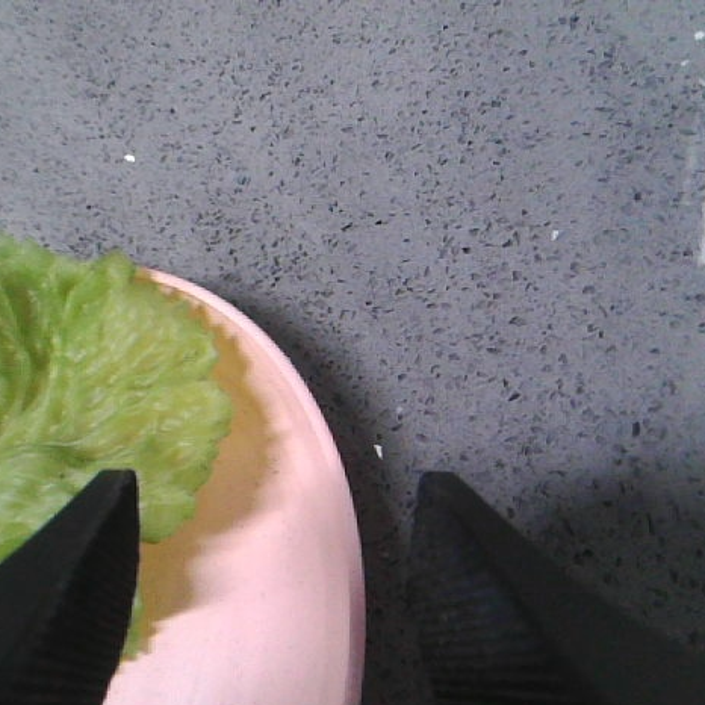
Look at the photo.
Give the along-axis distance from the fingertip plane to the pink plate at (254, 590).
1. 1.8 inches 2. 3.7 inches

1

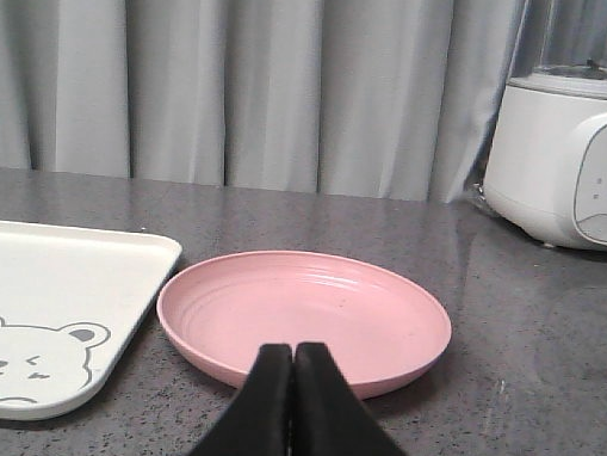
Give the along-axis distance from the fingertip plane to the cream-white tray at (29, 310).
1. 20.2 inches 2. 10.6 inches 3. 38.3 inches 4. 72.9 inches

2

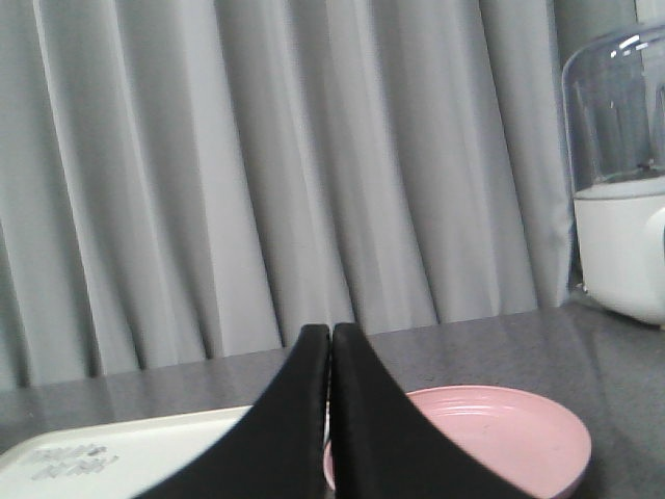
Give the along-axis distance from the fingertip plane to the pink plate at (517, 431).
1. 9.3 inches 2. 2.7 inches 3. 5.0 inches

1

